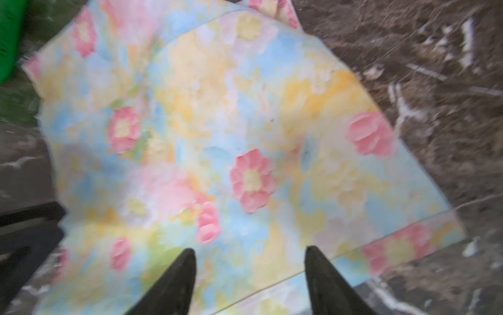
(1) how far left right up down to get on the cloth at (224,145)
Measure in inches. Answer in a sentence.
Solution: Go 1.1 inches left and 0.8 inches up.
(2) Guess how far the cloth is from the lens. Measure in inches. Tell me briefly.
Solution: About 6.7 inches.
